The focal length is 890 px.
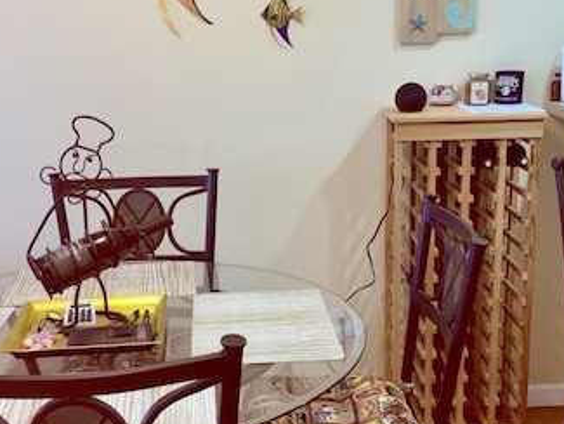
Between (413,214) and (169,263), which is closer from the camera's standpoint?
(169,263)

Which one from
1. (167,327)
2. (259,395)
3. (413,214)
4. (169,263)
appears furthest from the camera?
(413,214)

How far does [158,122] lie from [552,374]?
1.67 metres

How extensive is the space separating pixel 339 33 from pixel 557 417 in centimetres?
154

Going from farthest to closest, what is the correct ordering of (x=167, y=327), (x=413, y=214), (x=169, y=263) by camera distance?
(x=413, y=214) > (x=169, y=263) > (x=167, y=327)

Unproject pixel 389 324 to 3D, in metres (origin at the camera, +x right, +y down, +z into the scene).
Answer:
(0.37, 0.38, 3.00)

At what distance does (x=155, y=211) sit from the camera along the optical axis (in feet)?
8.11

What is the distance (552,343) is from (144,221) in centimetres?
165

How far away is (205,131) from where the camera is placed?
9.70 ft

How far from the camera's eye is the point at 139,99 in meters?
2.92

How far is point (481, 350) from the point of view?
2.96m

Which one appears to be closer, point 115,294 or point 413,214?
point 115,294

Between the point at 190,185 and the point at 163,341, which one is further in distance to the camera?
the point at 190,185

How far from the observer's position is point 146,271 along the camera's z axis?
241 centimetres

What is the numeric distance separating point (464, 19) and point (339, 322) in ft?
4.43

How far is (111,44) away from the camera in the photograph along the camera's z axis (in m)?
2.88

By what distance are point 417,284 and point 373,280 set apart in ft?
3.17

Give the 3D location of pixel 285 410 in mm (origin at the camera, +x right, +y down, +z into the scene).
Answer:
(6, 355, 1571)

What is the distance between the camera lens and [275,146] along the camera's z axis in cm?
298

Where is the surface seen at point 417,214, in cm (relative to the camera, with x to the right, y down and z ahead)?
(45, 1, 297)

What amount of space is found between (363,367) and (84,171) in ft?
3.89

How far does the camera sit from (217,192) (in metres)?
2.85

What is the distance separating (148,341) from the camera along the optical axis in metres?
1.77
